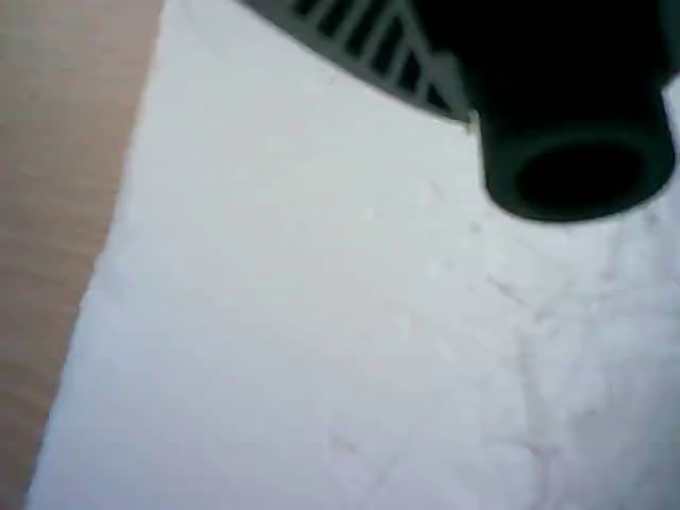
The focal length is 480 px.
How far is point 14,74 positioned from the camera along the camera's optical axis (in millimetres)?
193

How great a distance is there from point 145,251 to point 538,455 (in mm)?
211

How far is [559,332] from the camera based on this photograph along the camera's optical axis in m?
0.229

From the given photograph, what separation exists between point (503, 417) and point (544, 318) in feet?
0.174

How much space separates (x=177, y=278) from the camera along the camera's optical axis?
21.1cm

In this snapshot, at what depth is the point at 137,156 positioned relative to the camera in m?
0.202

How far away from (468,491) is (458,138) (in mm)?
173

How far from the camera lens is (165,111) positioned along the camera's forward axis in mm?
199

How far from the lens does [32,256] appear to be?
0.205 m

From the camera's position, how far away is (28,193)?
0.201 metres

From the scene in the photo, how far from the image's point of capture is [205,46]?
7.72 inches

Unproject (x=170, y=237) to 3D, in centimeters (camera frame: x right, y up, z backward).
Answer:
(-7.9, 0.8, -20.8)

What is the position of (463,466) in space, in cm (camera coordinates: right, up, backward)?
(5.5, -10.5, -23.9)
